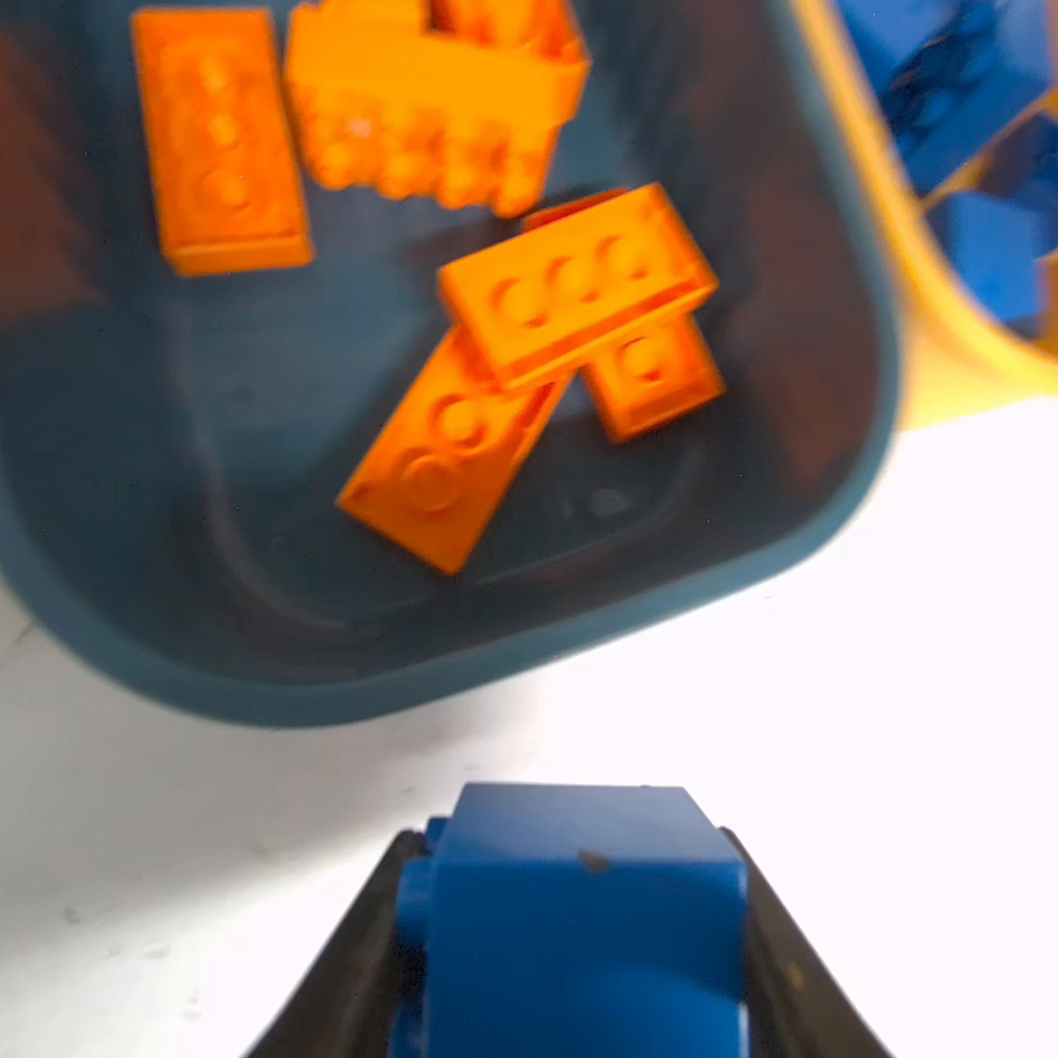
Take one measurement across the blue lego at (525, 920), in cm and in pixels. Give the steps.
Physical size ≈ 4.4 cm
Opposite edges: (397, 920), (745, 920)
Size in pixels = 745 - 397 = 348 px
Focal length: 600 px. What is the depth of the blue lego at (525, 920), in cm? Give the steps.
Distance = focal length · physical size / size in pixels = 600 · 4.4 / 348 = 7.6 cm
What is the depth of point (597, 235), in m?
0.16
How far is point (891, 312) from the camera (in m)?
0.12
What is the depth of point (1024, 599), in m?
0.20
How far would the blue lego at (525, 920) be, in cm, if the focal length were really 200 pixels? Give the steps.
Distance = focal length · physical size / size in pixels = 200 · 4.4 / 348 = 2.5 cm
